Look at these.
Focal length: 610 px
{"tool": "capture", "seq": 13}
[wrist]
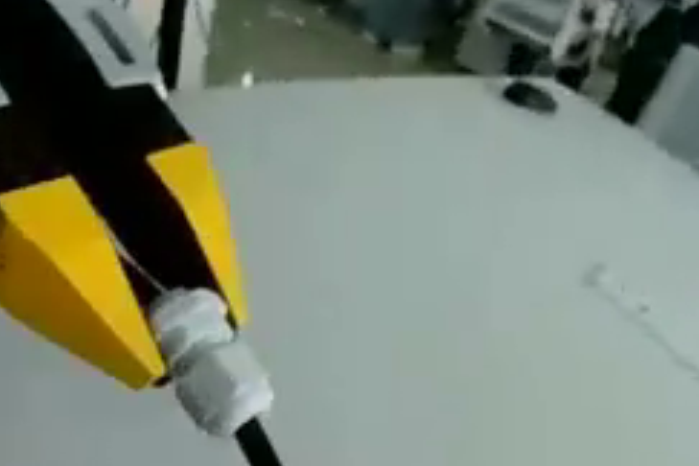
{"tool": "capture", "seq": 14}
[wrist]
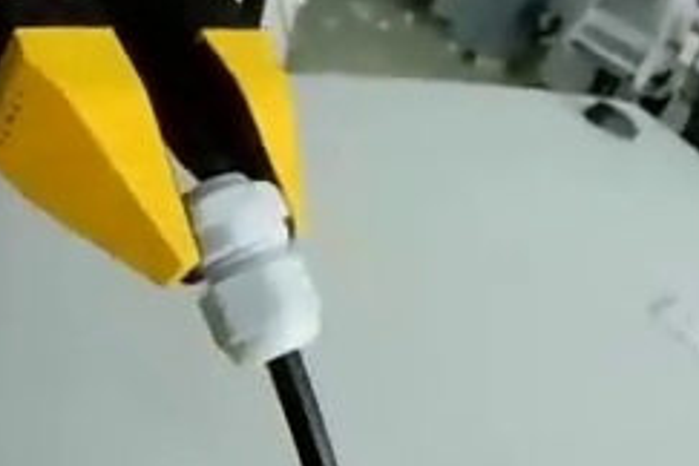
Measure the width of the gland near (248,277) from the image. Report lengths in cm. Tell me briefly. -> To fit around the gland near (248,277), the fingers should spread 1.8 centimetres.
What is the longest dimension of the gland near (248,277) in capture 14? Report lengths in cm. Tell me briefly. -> Measured along its longest side, the gland near (248,277) in capture 14 is about 3.2 centimetres.
